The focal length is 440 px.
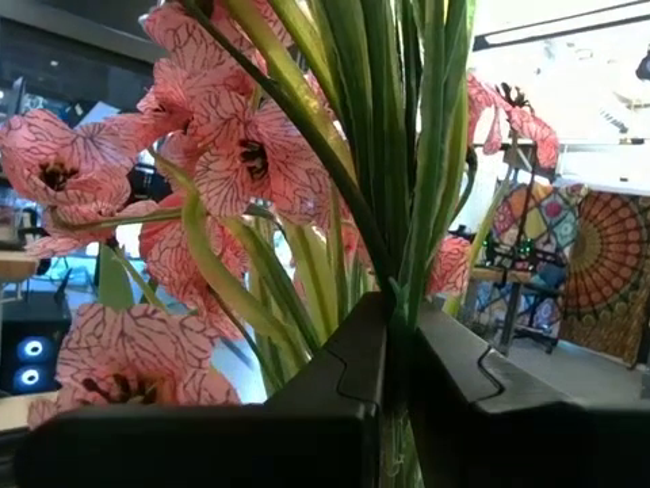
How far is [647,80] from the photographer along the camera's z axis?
346.0 centimetres

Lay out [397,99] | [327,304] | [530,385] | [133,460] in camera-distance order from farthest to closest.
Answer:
[327,304]
[397,99]
[530,385]
[133,460]

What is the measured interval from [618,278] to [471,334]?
13.872ft

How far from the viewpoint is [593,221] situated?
3.69m

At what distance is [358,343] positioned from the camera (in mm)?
76

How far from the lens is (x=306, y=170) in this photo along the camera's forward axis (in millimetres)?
126

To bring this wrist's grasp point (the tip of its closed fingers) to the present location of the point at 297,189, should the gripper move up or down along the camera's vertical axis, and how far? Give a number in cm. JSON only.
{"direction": "up", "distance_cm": 3.3}

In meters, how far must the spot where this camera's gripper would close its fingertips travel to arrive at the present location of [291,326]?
0.04

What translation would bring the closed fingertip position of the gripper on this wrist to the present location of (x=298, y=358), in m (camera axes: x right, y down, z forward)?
(-0.027, 0.017, 0.026)

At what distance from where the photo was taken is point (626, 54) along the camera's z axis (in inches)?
139.12

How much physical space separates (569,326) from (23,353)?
3968mm

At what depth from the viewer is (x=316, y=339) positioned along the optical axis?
136mm

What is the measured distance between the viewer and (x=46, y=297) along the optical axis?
6.757 feet

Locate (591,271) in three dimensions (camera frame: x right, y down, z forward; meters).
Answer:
(2.341, 0.245, 3.690)

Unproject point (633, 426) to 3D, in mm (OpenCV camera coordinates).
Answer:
(24, 14, 33)

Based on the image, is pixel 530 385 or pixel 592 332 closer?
pixel 530 385

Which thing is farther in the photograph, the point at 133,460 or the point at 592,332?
the point at 592,332

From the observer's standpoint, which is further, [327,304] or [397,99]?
[327,304]

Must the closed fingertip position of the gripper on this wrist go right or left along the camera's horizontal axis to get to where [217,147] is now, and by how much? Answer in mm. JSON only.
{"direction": "left", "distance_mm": 50}

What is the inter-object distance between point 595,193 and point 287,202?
14.125ft

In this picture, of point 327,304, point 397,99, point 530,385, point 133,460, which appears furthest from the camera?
point 327,304

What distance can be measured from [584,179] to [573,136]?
41.7cm

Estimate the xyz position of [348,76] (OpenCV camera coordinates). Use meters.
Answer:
(0.005, -0.036, 0.095)

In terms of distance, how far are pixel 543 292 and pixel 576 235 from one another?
0.59 m

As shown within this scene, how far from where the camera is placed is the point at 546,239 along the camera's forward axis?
3.80m

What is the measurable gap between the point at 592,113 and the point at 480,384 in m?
4.57

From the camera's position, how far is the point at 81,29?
12.172ft
